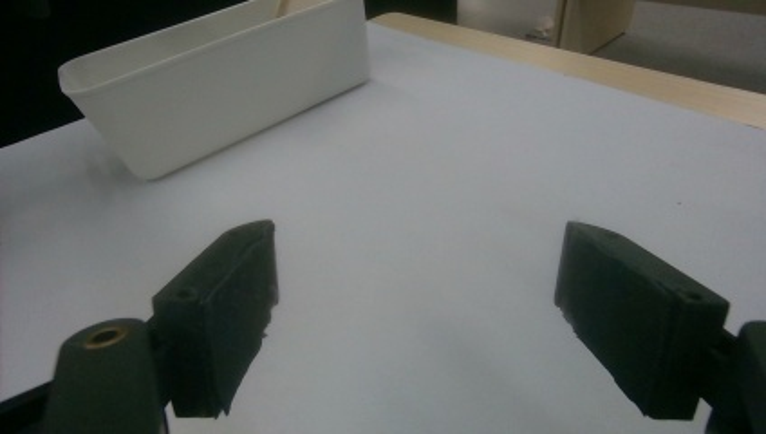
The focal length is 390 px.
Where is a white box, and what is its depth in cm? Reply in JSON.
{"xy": [186, 87], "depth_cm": 33.0}
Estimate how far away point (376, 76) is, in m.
0.45
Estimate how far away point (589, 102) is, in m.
0.35
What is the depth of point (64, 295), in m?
0.27
